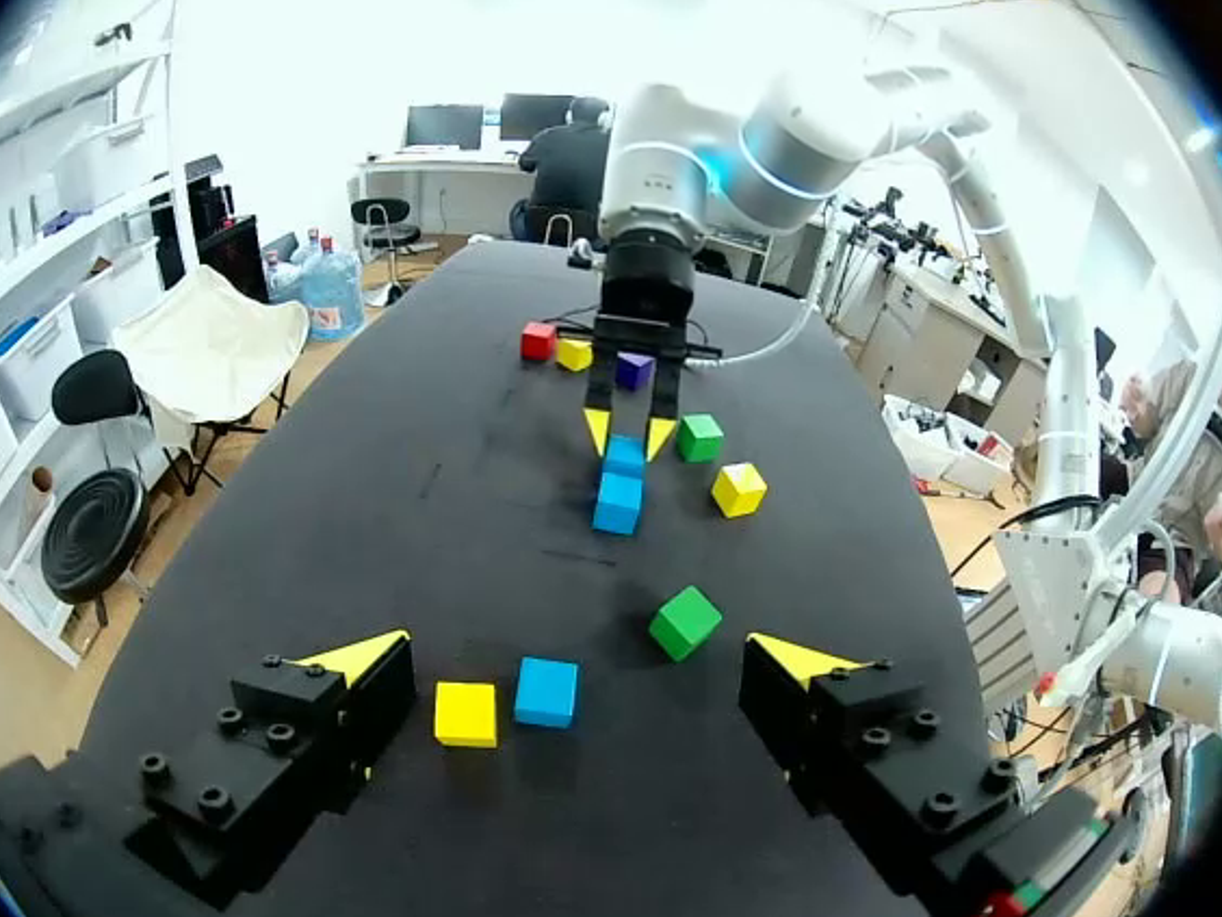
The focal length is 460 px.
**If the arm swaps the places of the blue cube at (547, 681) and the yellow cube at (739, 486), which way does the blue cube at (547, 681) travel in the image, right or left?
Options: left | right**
right

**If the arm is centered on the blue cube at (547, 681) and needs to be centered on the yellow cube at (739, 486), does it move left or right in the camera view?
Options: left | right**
right

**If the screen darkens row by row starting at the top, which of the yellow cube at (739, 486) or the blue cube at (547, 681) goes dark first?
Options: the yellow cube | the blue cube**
the yellow cube

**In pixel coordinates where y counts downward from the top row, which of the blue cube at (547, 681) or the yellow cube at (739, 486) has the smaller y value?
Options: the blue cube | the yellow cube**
the yellow cube

